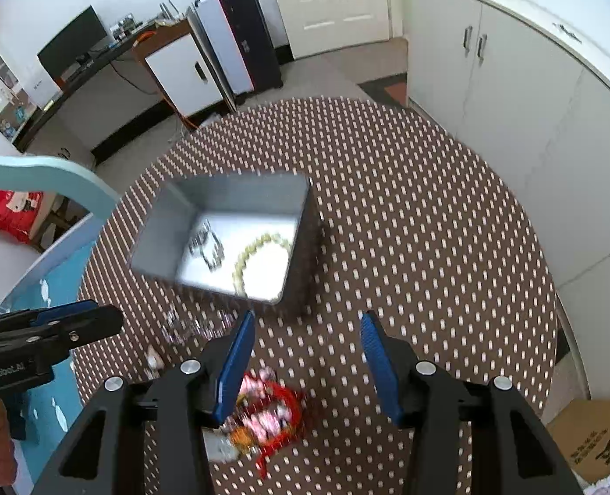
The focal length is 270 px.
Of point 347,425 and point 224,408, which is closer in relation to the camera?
point 224,408

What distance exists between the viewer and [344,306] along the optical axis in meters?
0.229

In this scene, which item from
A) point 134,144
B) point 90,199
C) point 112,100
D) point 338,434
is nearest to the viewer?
point 338,434

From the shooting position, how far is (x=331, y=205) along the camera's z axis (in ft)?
0.906

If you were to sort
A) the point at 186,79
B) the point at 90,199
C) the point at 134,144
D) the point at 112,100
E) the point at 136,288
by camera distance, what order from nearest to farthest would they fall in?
the point at 136,288 → the point at 90,199 → the point at 186,79 → the point at 112,100 → the point at 134,144

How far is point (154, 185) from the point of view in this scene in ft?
1.188

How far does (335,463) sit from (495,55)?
1048 mm

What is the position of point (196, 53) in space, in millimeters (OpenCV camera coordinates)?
(-555, -991, 1041)

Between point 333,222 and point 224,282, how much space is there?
0.408 feet

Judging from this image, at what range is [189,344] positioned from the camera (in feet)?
0.804

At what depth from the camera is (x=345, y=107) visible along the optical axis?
1.101 feet

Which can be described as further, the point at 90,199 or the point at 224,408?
the point at 90,199

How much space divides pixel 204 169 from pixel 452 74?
1.044 metres

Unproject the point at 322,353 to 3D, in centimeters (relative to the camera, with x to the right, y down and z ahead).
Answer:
(1.5, 9.0, 21.7)

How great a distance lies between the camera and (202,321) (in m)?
0.252

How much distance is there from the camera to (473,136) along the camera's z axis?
883 mm

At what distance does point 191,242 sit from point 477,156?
1.152ft

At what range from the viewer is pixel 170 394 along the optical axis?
6.2 centimetres

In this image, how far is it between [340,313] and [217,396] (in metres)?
0.169

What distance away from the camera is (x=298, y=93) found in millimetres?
1551

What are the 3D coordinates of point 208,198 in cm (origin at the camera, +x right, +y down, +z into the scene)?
(-10.0, -5.1, 26.6)

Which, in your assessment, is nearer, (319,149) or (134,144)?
(319,149)

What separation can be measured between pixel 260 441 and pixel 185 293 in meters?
0.168
